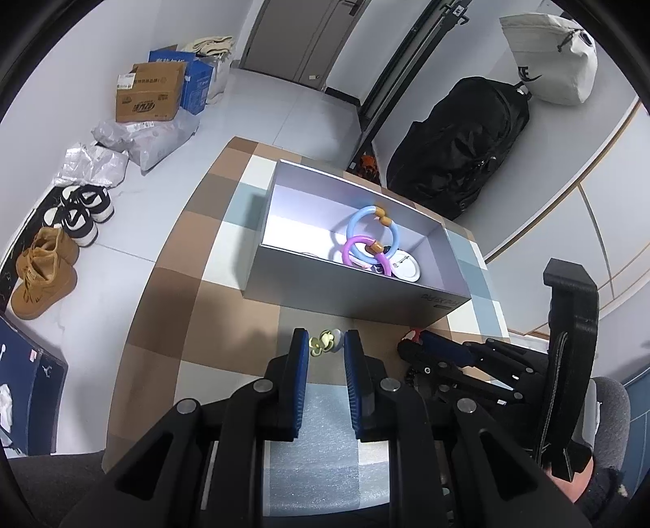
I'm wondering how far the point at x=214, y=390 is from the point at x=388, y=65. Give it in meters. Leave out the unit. 2.340
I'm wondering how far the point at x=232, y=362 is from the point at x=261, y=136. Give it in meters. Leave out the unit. 1.209
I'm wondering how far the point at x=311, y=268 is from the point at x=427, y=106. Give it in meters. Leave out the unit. 1.094
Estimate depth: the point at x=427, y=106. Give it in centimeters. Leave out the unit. 82.7
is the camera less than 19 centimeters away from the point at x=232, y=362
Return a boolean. true
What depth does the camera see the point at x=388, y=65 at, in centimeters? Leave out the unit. 147.1
